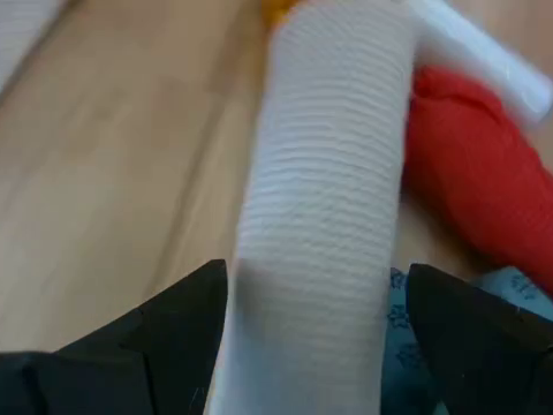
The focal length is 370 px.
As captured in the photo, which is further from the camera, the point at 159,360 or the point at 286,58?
the point at 286,58

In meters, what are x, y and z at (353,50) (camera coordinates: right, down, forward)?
(0.026, -0.052, 0.124)

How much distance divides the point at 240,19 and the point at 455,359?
15.2cm

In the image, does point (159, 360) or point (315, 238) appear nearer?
point (159, 360)

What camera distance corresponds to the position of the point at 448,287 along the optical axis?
0.085 m

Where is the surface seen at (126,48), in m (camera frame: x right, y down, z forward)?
(-0.061, -0.064, 0.152)

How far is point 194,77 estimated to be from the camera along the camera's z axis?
15.5cm

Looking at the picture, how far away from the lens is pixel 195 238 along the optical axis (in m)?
0.144

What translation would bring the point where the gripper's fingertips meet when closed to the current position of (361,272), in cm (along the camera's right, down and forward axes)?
(1.3, -0.1, 0.1)

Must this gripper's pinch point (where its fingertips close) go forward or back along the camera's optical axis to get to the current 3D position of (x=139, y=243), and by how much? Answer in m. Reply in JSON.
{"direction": "forward", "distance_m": 0.031}

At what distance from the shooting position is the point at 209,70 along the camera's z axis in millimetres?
156

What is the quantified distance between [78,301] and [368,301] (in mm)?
101

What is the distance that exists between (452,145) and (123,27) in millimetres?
137

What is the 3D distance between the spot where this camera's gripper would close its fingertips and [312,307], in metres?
0.009

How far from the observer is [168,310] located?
2.88 inches

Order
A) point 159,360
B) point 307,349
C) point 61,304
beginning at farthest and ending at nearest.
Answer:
point 61,304
point 307,349
point 159,360

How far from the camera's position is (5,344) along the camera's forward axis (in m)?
0.128

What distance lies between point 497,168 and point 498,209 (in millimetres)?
14

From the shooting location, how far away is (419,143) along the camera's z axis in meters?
0.134

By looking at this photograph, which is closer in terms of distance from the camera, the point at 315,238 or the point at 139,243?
the point at 315,238

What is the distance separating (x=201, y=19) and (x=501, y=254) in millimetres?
152

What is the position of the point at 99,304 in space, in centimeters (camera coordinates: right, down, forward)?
(-6.4, 3.5, 13.5)

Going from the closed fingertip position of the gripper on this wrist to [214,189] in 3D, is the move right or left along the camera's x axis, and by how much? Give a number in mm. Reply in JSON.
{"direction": "left", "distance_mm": 36}

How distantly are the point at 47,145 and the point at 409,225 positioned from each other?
14.6 cm

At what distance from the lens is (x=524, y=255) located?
0.129 metres

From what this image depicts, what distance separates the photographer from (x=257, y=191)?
0.400 feet

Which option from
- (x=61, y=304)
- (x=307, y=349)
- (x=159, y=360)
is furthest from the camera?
(x=61, y=304)
